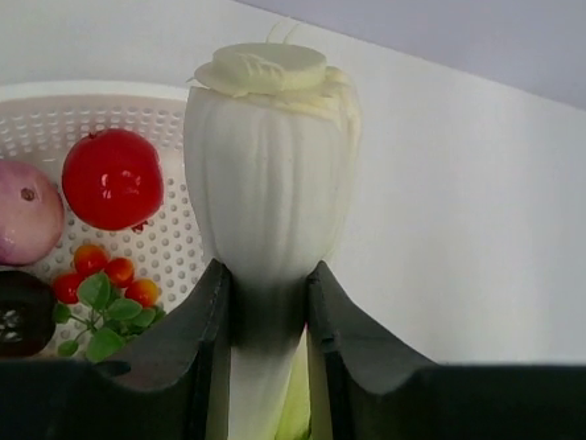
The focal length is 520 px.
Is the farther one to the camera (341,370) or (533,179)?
(533,179)

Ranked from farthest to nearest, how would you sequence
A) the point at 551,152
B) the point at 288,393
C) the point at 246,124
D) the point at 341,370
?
the point at 551,152 > the point at 288,393 > the point at 246,124 > the point at 341,370

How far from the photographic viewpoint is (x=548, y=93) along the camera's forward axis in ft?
2.167

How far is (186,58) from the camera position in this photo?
49.4cm

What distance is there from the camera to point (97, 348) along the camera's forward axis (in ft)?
1.235

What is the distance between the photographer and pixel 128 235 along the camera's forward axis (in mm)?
432

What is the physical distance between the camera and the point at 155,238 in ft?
1.444

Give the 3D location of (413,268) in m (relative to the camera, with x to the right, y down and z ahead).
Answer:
(0.125, 0.050, 0.536)

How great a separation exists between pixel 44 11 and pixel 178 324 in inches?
18.07

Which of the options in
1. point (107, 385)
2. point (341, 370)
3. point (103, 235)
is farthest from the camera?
point (103, 235)

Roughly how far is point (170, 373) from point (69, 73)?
1.455ft

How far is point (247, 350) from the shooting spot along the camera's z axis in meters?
0.138

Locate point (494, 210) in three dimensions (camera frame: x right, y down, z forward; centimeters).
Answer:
(23.1, -1.1, 59.6)

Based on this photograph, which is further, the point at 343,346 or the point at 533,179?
the point at 533,179

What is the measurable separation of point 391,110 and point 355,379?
1.761ft

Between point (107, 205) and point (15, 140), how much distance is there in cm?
8.4

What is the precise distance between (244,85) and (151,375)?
0.074 m

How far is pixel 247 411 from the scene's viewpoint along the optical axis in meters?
0.144

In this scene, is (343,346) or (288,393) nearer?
(343,346)

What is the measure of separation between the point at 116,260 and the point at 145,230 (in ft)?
0.138

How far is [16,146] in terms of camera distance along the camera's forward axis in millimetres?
377

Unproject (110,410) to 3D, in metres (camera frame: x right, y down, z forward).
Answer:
(-0.015, 0.015, 0.041)

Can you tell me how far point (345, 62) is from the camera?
1.850 ft
